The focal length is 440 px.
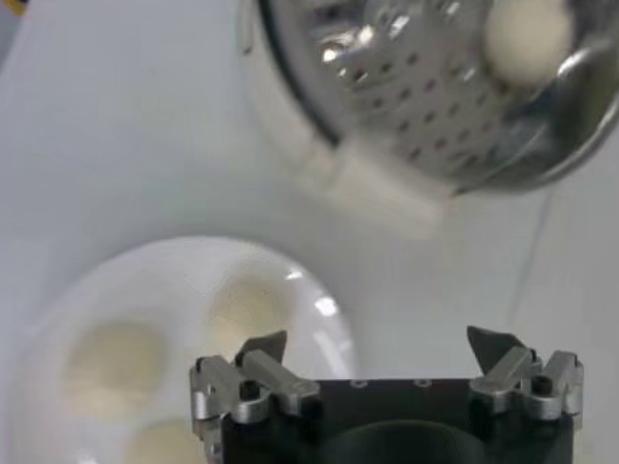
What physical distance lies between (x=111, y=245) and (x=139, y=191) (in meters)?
0.054

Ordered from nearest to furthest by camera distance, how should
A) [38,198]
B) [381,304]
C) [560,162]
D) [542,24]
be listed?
[560,162] < [542,24] < [38,198] < [381,304]

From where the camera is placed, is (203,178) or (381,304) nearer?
(203,178)

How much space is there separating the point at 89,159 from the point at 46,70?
3.09 inches

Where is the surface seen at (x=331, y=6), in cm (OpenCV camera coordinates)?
(1.6, -15.9, 31.2)

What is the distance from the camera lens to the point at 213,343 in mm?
447

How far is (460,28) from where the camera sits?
0.344 m

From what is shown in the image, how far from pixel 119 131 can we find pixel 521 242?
0.480 m

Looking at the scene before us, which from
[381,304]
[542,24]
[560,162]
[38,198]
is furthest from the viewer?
[381,304]

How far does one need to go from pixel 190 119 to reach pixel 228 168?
0.186ft

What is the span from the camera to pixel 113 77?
0.413 m

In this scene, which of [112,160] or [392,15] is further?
[112,160]

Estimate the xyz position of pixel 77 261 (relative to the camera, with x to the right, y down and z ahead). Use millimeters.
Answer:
(-203, 26, 414)

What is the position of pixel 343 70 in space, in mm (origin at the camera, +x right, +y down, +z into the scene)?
(25, -116, 319)

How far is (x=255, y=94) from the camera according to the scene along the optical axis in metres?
0.448

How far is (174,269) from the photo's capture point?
424mm

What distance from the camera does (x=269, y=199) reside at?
1.506 ft

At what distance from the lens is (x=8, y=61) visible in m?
0.393

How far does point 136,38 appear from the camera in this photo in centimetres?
41.6

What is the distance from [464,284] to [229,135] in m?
0.327

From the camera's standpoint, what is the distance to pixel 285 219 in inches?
18.30

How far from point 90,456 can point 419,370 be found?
34.6 cm

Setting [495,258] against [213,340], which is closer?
[213,340]
